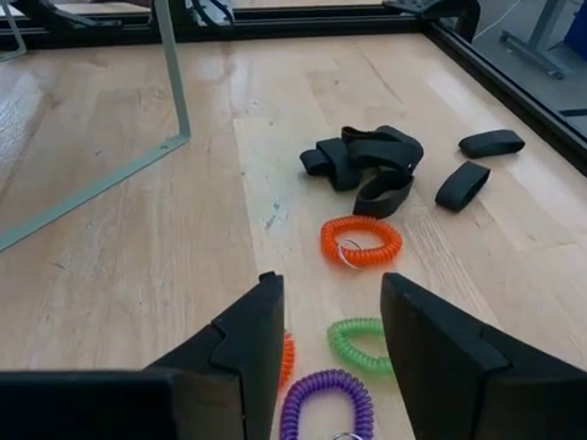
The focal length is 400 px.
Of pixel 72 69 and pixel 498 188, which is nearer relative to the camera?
pixel 498 188

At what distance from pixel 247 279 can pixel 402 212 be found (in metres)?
0.134

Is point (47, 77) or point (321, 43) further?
point (321, 43)

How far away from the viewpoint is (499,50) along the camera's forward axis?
2.804 metres

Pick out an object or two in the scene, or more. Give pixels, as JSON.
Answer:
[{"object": "green ring", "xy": [362, 344]}, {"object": "orange ring", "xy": [361, 238]}, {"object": "purple ring", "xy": [323, 399]}]

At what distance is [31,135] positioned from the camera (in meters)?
0.369

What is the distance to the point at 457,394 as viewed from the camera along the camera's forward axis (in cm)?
6.5

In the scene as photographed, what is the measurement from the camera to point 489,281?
0.262 m

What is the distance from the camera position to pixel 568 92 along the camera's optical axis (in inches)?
93.03

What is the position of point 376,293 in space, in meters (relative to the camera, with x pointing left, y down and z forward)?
(-0.053, 0.048, 0.253)

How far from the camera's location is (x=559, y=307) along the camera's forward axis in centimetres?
24.9

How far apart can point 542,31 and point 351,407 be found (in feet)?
10.607

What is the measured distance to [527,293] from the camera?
0.256 m

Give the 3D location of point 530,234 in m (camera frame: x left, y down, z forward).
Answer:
(-0.179, 0.011, 0.296)

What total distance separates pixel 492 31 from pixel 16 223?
11.641ft

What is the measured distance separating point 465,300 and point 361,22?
1.527 ft

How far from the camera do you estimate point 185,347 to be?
0.064m

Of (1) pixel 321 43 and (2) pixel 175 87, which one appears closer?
(2) pixel 175 87
